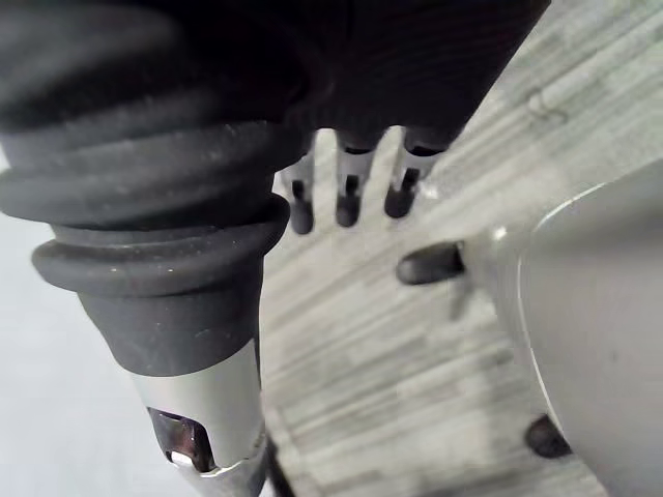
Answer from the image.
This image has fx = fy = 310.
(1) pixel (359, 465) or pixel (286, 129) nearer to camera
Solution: pixel (286, 129)
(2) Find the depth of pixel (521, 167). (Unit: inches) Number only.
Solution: 19.7
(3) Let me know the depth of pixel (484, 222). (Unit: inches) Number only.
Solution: 20.5
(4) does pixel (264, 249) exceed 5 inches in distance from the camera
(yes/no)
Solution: No
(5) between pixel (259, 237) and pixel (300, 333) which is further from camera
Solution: pixel (300, 333)
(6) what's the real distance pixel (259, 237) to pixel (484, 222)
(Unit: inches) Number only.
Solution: 21.4
